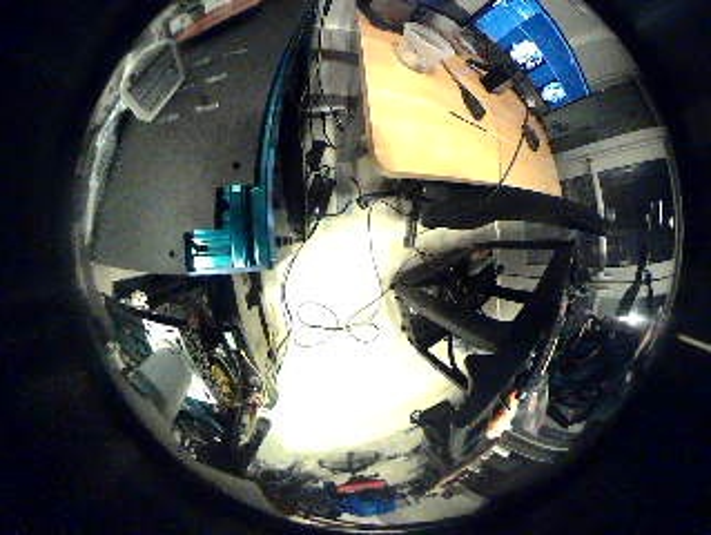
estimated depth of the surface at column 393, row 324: 1.299 metres
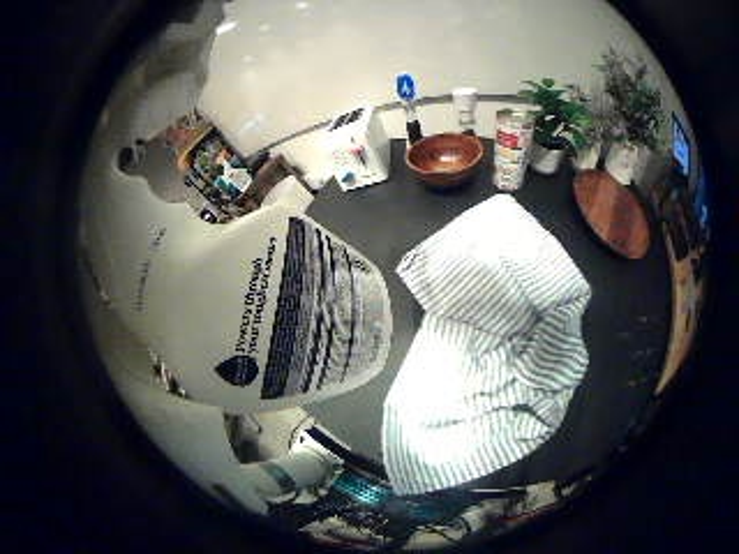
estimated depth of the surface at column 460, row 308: 0.263 metres
